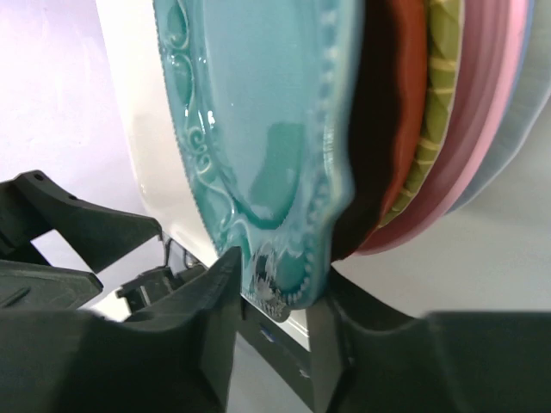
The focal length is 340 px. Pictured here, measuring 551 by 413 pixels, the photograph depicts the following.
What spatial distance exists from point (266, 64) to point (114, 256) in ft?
0.72

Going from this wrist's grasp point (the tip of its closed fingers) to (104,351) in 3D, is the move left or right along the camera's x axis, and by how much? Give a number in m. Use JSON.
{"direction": "left", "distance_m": 0.016}

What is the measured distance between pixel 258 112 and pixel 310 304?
93 millimetres

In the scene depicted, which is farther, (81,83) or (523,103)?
(81,83)

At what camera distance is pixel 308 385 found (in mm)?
420

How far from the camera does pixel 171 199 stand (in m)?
0.32

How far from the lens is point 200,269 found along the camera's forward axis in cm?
57.6

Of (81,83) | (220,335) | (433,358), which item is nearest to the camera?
(433,358)

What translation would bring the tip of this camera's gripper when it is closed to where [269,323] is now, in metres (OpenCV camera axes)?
(-0.008, 0.139, 0.321)

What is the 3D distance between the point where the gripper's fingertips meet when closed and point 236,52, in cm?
9.3

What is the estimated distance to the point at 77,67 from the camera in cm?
64.6

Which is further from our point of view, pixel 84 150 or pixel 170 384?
pixel 84 150

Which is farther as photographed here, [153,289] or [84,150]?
[84,150]

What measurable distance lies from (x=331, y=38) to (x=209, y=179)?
13.5cm

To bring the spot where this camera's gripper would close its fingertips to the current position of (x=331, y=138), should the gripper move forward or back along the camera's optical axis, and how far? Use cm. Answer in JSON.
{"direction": "back", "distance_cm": 6.5}

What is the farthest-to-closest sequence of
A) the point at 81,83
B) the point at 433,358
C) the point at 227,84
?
1. the point at 81,83
2. the point at 227,84
3. the point at 433,358

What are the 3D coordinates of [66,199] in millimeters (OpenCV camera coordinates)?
(-172, -9, 276)

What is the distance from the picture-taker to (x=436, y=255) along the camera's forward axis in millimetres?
228

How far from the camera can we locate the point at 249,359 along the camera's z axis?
0.57 m

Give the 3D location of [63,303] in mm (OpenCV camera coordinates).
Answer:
(-116, 51, 183)

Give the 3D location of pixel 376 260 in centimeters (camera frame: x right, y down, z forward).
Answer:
(8.2, 4.1, 27.4)

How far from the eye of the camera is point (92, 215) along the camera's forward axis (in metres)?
0.27

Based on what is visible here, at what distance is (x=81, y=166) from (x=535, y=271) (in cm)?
76.6

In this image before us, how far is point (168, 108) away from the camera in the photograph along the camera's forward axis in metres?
0.32

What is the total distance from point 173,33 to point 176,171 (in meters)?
0.16

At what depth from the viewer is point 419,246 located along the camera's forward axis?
237mm
